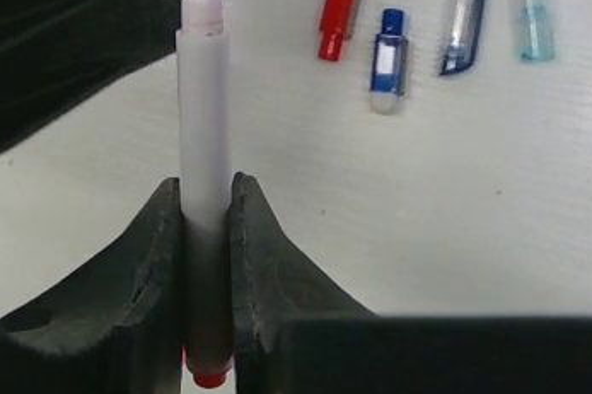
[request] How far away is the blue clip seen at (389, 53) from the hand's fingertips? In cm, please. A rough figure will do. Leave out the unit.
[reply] 13
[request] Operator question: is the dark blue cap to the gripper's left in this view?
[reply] No
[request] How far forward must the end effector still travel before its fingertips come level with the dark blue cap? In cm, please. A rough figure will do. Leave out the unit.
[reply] 11
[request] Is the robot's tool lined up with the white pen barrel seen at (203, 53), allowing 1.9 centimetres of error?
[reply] No
